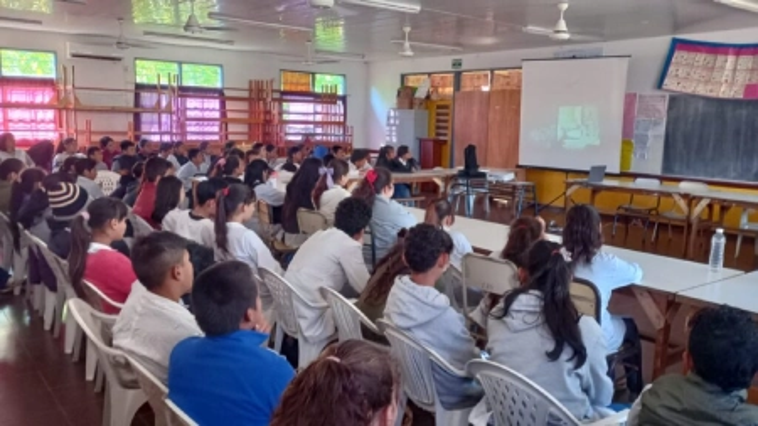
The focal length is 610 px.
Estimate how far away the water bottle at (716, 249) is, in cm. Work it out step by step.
Edge pixels: (719, 227), (715, 271)
Actual size ≈ 25.0 cm
Size in pixels = √((719 - 715)² + (271 - 227)²) = 44 px
Depth = focal length × actual size / size in pixels = 610 × 25.0 / 44 = 346.6 cm
